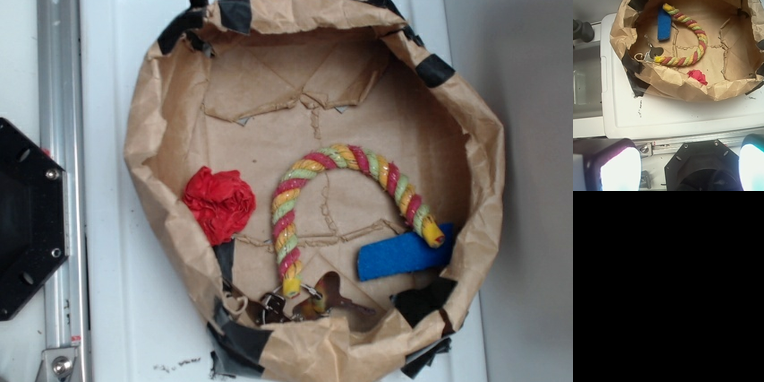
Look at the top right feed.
Physically, the solid blue strip at pixel 663,24 is about 2.5 inches in length.
The width across the solid blue strip at pixel 663,24 works out to 1.2 inches.
The distance between the lens and the solid blue strip at pixel 663,24 is 11.6 inches.
